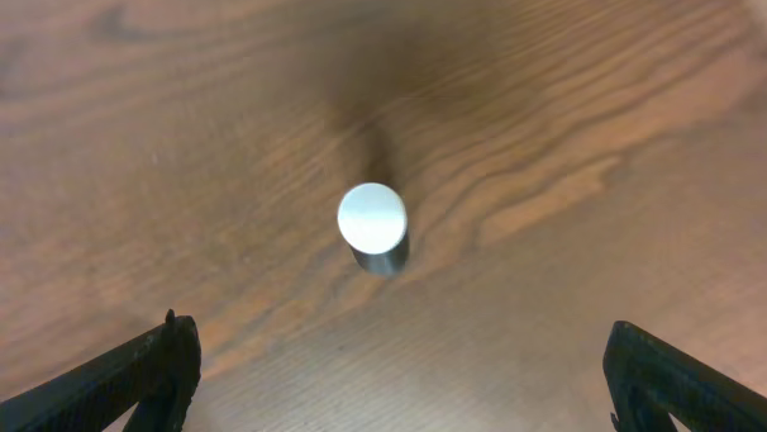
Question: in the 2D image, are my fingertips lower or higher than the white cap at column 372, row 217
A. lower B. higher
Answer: A. lower

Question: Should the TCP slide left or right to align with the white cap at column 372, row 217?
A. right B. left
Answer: B. left

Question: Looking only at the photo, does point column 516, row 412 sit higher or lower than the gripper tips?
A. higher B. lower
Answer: B. lower

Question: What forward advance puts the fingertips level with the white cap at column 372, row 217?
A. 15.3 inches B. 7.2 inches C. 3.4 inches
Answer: C. 3.4 inches

